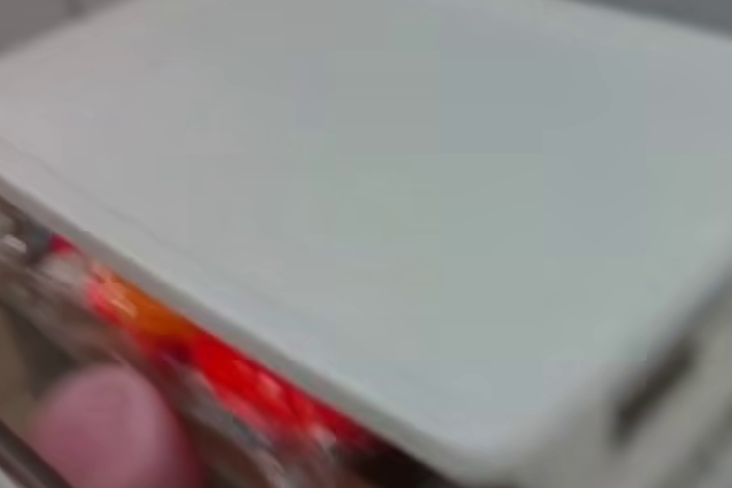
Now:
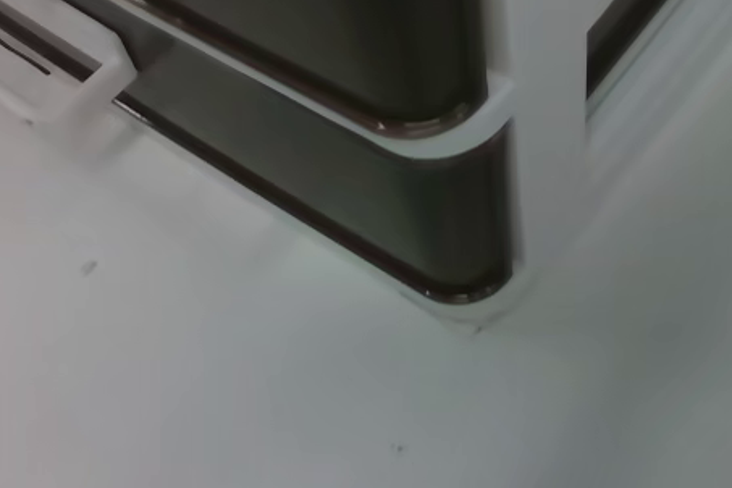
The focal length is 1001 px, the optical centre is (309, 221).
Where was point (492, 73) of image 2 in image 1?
out of view
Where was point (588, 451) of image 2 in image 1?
out of view
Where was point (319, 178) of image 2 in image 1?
out of view
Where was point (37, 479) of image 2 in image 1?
out of view
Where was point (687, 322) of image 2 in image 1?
out of view
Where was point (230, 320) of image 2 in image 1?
out of view
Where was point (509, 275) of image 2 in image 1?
out of view
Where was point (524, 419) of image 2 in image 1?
out of view
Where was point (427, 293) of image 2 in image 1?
out of view
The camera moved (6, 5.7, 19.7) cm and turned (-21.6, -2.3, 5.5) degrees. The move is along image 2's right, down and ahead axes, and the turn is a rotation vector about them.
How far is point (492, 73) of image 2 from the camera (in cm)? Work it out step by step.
Match in image 1: out of view, so can't triangulate
Estimated depth ≈ 20.3 cm
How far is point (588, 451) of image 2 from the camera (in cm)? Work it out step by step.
Match in image 1: out of view, so can't triangulate
Estimated depth ≈ 28.2 cm
